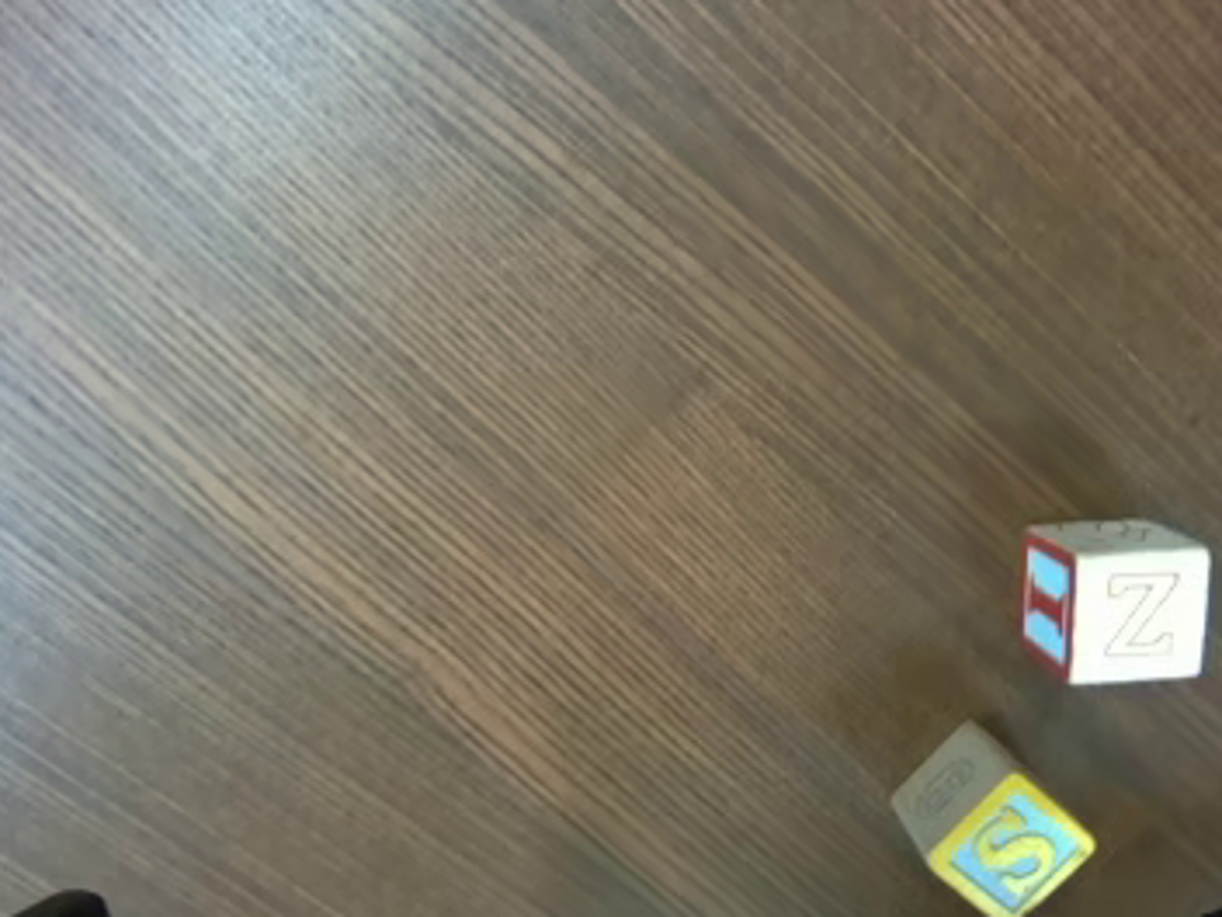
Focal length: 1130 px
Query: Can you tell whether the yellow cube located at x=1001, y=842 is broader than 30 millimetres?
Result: Yep
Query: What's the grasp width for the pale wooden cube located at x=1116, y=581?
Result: 38 millimetres
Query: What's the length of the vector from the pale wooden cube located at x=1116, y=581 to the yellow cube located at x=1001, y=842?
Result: 64 millimetres
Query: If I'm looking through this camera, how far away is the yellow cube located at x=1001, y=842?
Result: 254 millimetres
